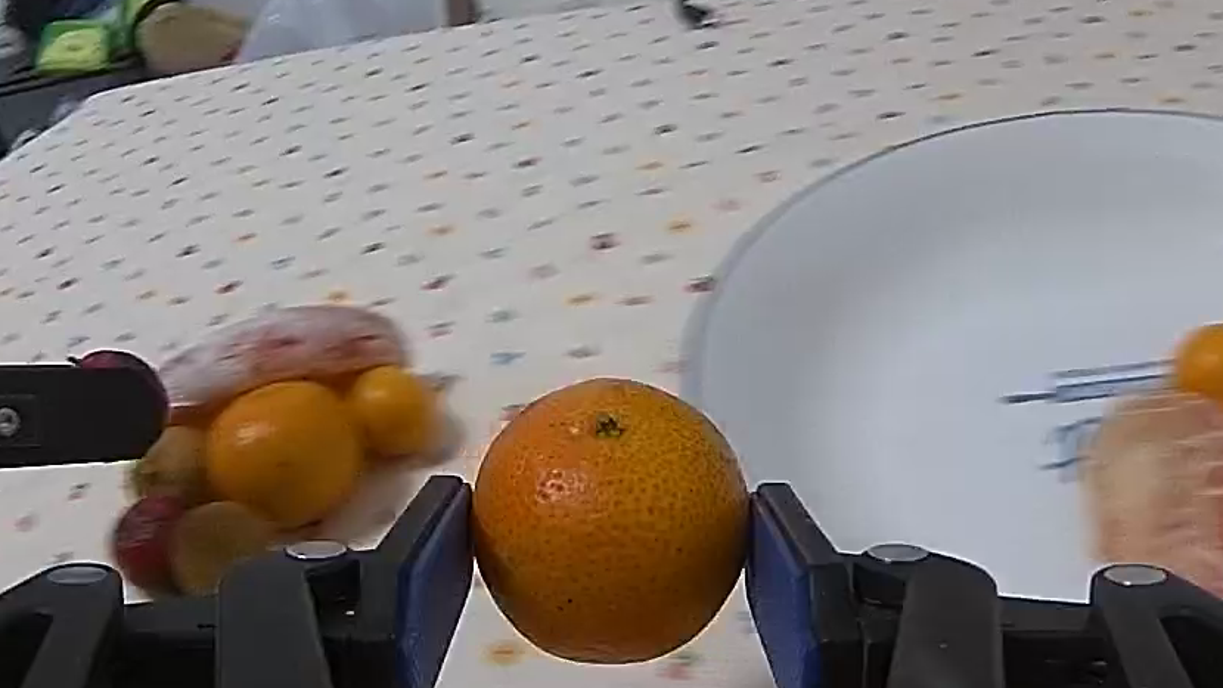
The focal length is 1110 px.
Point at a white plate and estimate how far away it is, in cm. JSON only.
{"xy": [875, 325], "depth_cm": 27.9}
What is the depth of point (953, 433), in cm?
25.1
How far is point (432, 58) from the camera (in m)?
0.569
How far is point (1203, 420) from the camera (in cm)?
20.5
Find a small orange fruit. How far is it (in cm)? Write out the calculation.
Pixel: (391, 406)
Edge pixels: (375, 368), (418, 452)
Size in the image = √((418 - 375)² + (452 - 368)²) = 94 px
True size ≈ 2.5 cm
Depth = focal length × true size / size in the image = 1110 × 2.5 / 94 = 29.5 cm
